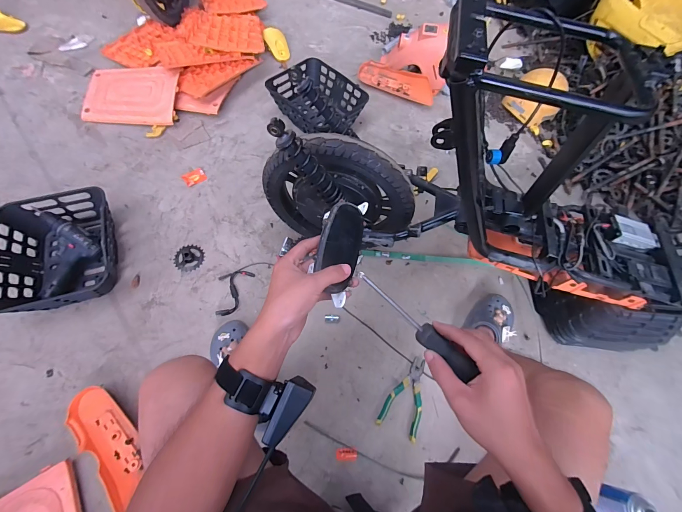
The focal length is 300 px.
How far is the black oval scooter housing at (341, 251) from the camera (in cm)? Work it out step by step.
Opposite edges: (366, 202), (335, 307)
Physical size across the view ~ 14.6 cm
Size in pixels = sqrt((366 - 335)**2 + (307 - 202)**2) = 109 px
Distance from the camera = focal length * physical size / size in pixels = 300 * 14.6 / 109 = 40.2 cm
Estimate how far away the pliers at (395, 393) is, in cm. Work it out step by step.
Opposite edges: (416, 356), (413, 442)
Physical size across the view ~ 22.0 cm
Size in pixels = sqrt((416 - 413)**2 + (442 - 356)**2) = 86 px
Distance from the camera = focal length * physical size / size in pixels = 300 * 22.0 / 86 = 76.7 cm
